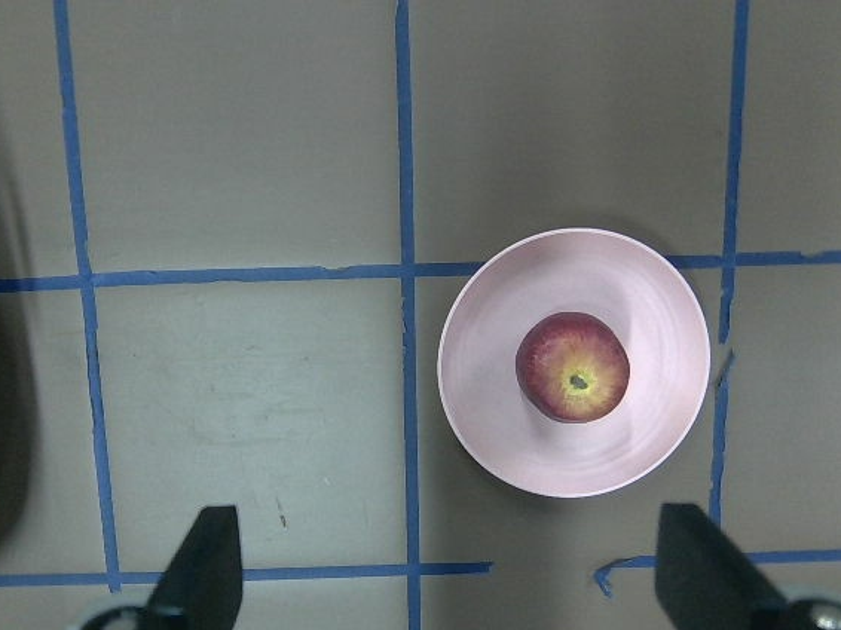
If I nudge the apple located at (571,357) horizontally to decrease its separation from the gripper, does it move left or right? left
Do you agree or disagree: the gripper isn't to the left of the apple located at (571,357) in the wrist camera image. disagree
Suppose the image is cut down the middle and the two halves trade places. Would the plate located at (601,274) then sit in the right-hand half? no
